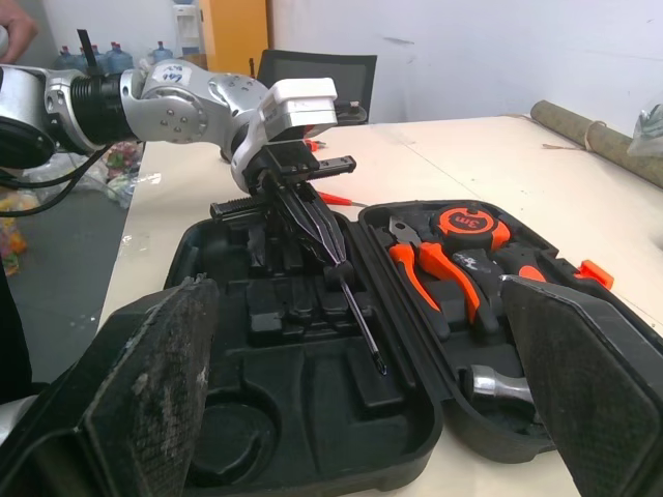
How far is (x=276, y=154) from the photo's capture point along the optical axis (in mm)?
301

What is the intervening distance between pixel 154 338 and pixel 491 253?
1.064 ft

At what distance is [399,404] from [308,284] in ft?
0.363

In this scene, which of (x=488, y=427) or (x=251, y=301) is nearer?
(x=488, y=427)

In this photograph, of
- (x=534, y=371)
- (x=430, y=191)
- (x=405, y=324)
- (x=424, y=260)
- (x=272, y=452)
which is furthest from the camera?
(x=430, y=191)

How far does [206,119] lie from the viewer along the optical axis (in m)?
0.341

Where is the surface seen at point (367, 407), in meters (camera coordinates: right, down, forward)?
(0.019, 0.086, 0.221)

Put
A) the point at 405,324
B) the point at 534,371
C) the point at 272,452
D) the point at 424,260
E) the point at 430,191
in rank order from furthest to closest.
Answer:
the point at 430,191 > the point at 424,260 > the point at 405,324 > the point at 272,452 > the point at 534,371

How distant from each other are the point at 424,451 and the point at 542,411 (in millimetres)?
121

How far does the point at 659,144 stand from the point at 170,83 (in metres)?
0.593

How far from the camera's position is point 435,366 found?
0.230 meters

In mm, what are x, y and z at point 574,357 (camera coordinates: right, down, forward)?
(43, 19, 71)

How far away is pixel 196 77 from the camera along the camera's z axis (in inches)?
13.22

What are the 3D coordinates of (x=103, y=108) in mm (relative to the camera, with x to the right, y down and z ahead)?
(-188, -116, 329)

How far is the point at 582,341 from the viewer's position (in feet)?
0.225

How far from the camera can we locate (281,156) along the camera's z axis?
0.302 metres

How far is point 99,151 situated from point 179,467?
36.9 cm

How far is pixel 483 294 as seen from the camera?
0.949 ft

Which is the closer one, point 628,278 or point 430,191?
point 628,278

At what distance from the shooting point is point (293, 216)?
31.0 cm

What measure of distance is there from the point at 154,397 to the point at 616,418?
0.071m

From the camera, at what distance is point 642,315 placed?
0.306 metres

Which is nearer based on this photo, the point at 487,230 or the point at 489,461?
the point at 489,461
